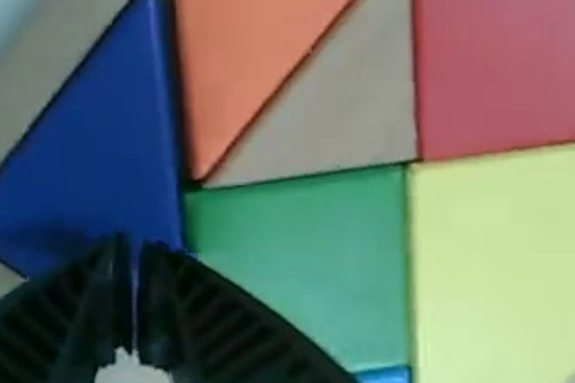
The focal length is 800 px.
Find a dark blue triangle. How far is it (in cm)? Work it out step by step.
Position in the image: (100, 159)
Edges: (53, 98), (181, 198)
Apparent span = √((181 - 53)² + (198 - 98)²) = 162 px
True span ≈ 2.5 cm
Distance = focal length · true span / apparent span = 800 · 2.5 / 162 = 12.3 cm
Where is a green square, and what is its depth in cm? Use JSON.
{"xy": [294, 248], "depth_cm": 12.8}
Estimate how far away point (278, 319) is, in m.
0.11
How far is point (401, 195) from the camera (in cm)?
12.7
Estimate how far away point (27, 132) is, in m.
0.12
